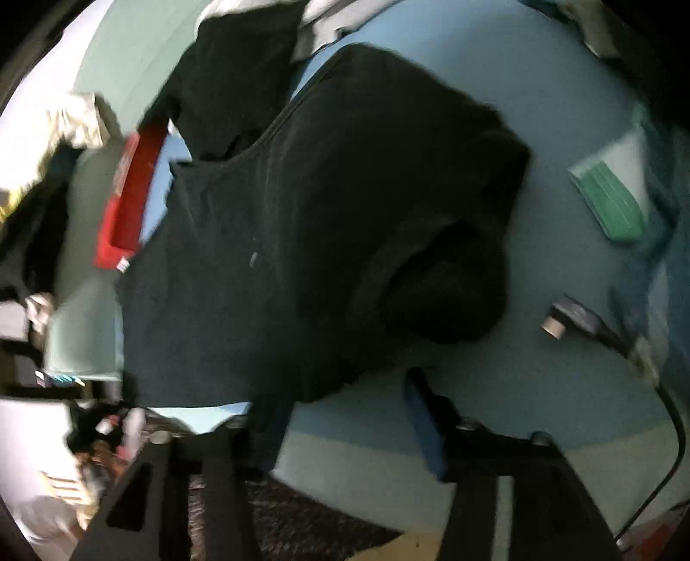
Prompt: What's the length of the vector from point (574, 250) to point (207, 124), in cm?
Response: 35.0 cm

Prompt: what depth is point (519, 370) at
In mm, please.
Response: 103 mm

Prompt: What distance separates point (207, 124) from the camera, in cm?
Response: 22.7 cm

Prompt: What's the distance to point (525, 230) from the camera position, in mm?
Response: 104 mm

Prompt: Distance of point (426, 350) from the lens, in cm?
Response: 12.8 cm

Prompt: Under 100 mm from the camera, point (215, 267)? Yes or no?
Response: No

